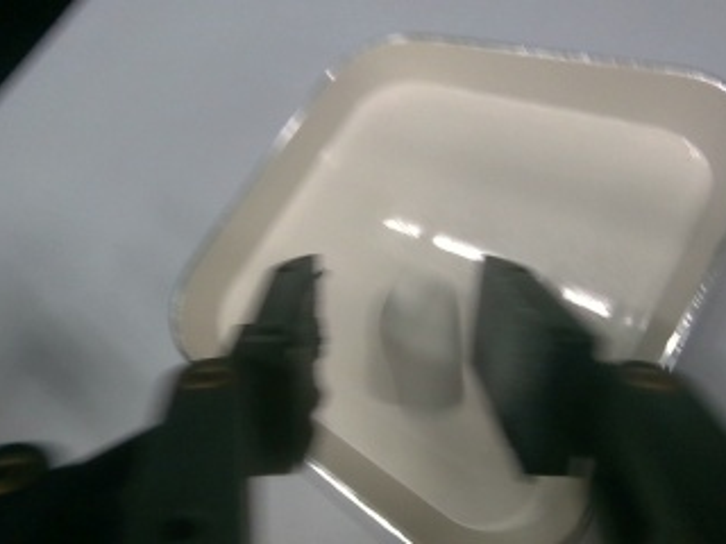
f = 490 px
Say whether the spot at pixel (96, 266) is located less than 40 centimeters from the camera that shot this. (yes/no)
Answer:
yes
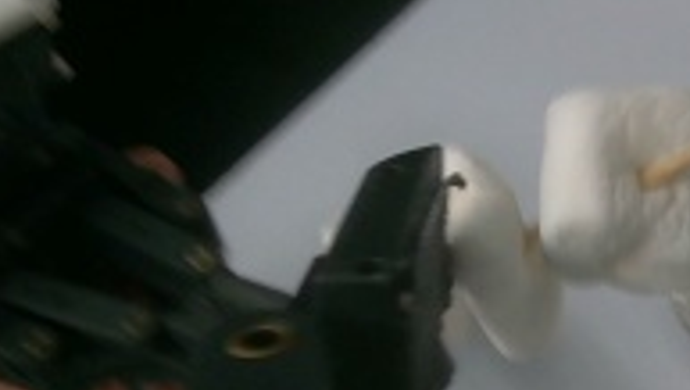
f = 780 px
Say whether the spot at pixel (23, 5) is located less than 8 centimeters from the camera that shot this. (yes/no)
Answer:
no
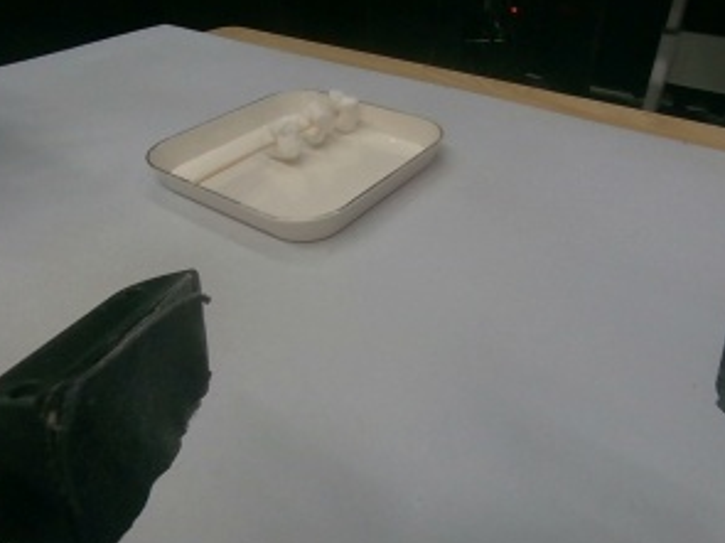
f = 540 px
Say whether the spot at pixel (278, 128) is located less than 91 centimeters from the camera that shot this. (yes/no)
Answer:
yes
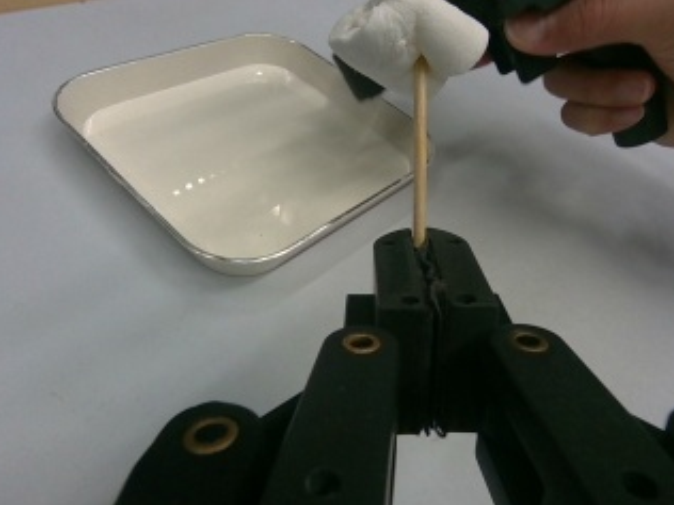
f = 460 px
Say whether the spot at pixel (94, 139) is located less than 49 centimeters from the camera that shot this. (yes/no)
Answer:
yes
